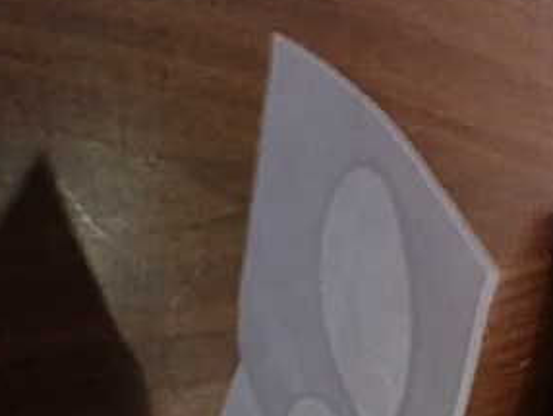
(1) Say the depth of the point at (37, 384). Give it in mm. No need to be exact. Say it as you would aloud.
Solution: one hundred thirty-one millimetres
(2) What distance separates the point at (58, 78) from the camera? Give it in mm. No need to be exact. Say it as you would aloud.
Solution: one hundred forty-three millimetres
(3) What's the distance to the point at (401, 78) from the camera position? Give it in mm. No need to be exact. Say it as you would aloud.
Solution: two hundred nine millimetres
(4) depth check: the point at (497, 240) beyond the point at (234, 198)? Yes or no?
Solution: yes
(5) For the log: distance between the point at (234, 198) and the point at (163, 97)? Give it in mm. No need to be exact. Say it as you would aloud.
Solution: thirty-one millimetres
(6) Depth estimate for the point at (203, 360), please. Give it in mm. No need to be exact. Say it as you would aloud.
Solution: one hundred fifty-five millimetres
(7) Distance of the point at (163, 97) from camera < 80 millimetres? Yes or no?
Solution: no
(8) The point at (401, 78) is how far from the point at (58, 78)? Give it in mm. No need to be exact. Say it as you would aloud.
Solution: one hundred thirteen millimetres
